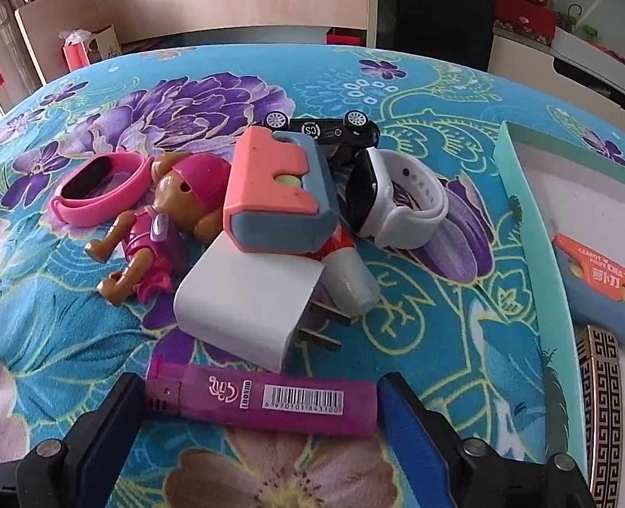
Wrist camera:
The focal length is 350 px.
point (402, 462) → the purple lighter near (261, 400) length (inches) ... 1.9
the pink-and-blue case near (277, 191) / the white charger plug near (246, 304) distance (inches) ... 1.6
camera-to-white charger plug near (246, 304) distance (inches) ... 4.3
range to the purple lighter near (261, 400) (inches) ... 4.0
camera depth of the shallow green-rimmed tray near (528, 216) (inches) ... 6.0
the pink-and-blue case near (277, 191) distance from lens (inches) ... 4.7
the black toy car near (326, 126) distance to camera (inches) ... 7.0
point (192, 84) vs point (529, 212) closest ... point (529, 212)
